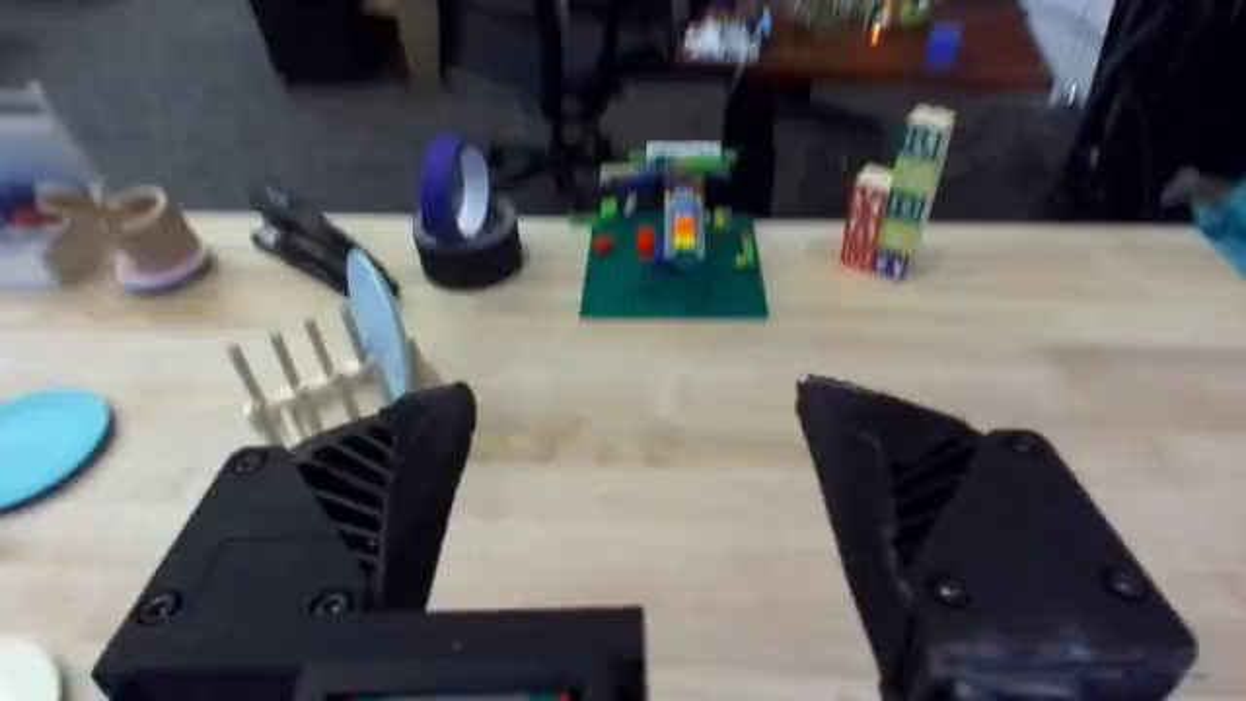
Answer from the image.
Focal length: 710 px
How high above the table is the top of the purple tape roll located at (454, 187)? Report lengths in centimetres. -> Approximately 12.2 centimeters.
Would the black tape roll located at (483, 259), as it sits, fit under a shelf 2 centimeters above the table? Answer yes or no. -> No.
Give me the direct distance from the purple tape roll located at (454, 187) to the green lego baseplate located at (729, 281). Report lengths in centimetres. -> Approximately 24.9 centimeters.
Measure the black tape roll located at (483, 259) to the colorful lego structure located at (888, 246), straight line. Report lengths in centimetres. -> Approximately 35.3 centimeters.
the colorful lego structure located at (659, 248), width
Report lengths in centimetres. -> Approximately 15.7 centimeters.
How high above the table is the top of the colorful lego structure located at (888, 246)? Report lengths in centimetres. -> Approximately 14.9 centimeters.
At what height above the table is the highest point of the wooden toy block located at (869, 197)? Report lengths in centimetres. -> Approximately 8.9 centimeters.
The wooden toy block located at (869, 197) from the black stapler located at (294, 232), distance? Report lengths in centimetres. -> Approximately 50.6 centimeters.
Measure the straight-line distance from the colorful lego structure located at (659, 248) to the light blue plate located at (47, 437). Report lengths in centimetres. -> Approximately 48.9 centimeters.
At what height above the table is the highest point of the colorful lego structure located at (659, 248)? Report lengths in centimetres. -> Approximately 10.1 centimeters.
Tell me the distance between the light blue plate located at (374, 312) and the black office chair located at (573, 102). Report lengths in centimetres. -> Approximately 163.7 centimeters.
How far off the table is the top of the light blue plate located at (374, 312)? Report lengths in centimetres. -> Approximately 11.5 centimeters.
